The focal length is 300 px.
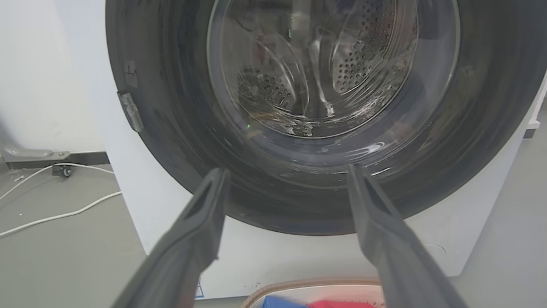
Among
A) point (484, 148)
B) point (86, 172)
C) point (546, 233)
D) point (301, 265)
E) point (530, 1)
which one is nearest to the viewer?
point (530, 1)

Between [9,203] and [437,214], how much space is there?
47.51 inches

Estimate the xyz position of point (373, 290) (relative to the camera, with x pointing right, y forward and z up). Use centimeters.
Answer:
(16.3, 47.0, -22.4)

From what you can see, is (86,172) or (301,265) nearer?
(301,265)

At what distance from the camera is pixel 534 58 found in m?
0.302

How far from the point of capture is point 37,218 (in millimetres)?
901

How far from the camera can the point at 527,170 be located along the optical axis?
92.5 cm

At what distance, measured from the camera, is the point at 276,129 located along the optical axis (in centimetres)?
44.0

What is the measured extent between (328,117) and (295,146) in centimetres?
6.7

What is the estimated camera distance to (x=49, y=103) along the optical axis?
1.000 meters

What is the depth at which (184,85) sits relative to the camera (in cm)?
35.9

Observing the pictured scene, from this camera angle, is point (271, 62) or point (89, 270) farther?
point (89, 270)

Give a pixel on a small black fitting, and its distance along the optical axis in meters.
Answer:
(61, 170), 1.068 meters

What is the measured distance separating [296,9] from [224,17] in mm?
87

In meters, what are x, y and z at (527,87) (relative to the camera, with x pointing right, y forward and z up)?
(0.300, 0.319, 0.079)

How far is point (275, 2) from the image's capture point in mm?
352

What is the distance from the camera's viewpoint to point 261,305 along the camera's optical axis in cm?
46.4

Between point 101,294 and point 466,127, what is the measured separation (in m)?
0.767
